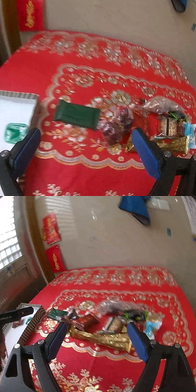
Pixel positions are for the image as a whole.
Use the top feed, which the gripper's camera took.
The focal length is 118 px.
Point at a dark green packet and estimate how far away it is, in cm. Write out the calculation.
Pixel: (76, 114)
Edges: (55, 109), (98, 119)
Size in the image = √((98 − 55)² + (119 − 109)²) = 44 px
Physical size ≈ 9.4 cm
Depth = focal length × physical size / size in the image = 118 × 9.4 / 44 = 25.2 cm
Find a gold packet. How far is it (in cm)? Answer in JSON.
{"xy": [173, 144], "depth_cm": 18.8}
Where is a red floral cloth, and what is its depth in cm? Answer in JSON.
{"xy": [87, 181], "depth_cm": 16.9}
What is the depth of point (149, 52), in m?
0.527
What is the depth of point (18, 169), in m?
0.061
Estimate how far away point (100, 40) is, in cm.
50.3
